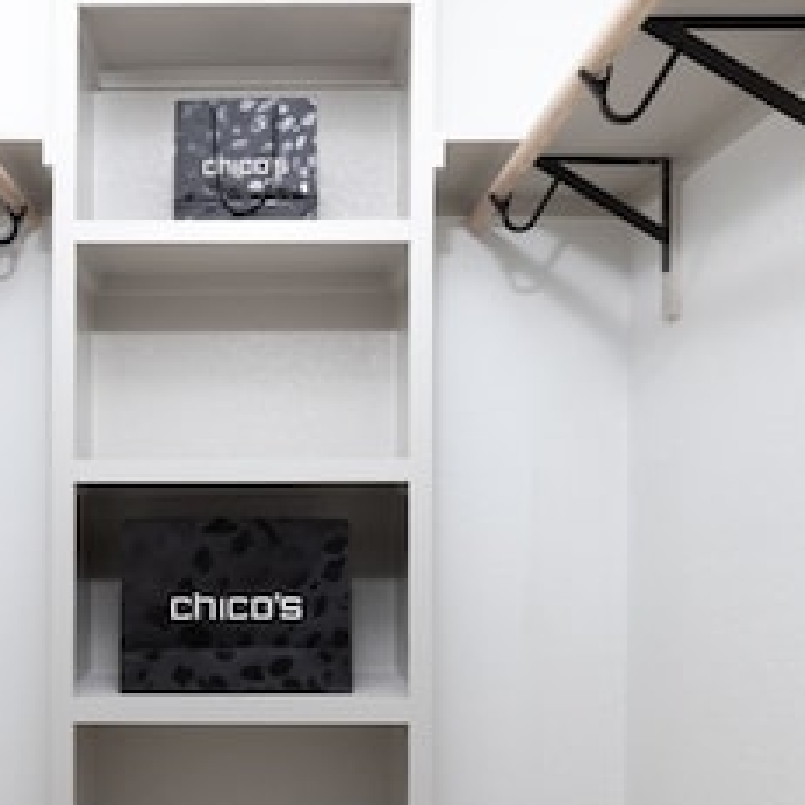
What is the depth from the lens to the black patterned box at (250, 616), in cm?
174.3
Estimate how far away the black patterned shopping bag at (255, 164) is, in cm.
174.0
